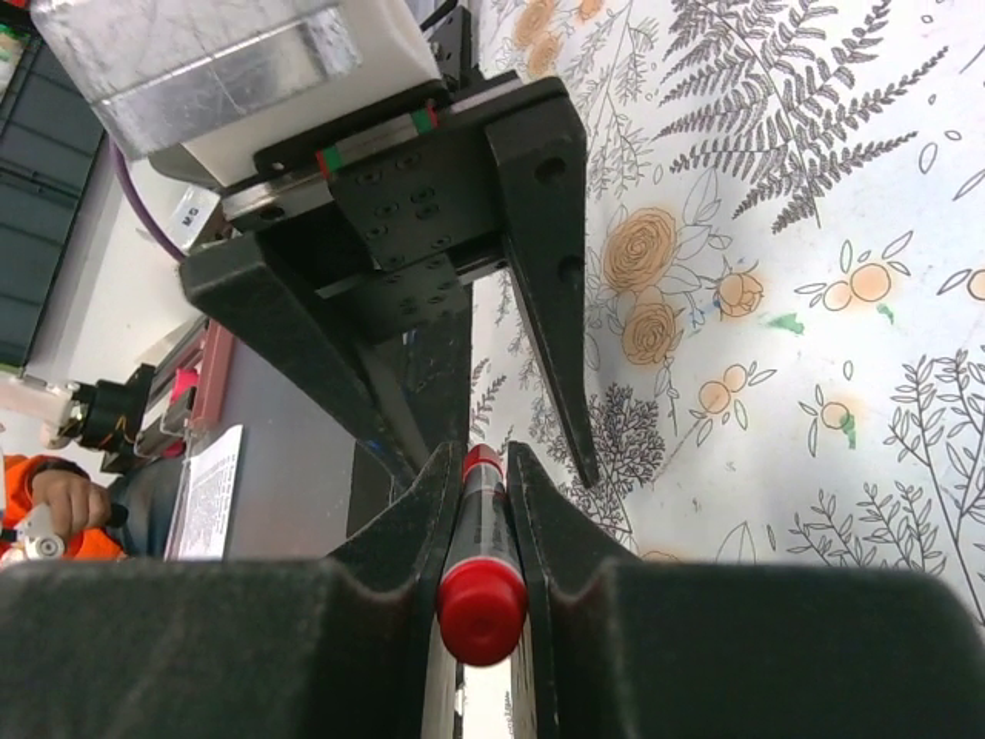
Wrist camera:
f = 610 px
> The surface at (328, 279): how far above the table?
~12.8 centimetres
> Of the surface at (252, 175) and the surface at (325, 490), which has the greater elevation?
the surface at (252, 175)
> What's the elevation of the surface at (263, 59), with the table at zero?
~17.8 centimetres
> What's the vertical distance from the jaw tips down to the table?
~10.0 centimetres
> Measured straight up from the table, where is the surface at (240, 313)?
~15.5 centimetres
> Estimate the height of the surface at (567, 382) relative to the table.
~6.5 centimetres
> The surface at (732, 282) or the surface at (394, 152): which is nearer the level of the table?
the surface at (732, 282)
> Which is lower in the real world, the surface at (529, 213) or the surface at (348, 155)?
the surface at (529, 213)
